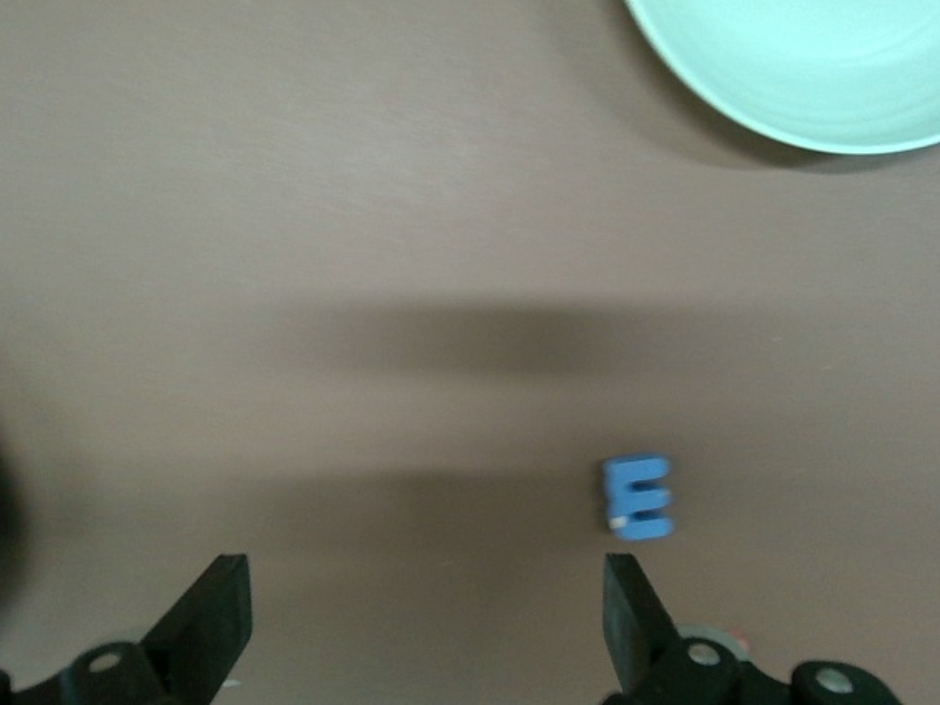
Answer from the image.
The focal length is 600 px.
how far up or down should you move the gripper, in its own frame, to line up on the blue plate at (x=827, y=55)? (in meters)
0.165 m up.
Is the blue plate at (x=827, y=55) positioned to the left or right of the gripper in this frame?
Right.
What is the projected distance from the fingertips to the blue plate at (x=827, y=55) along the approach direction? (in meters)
0.079 m.
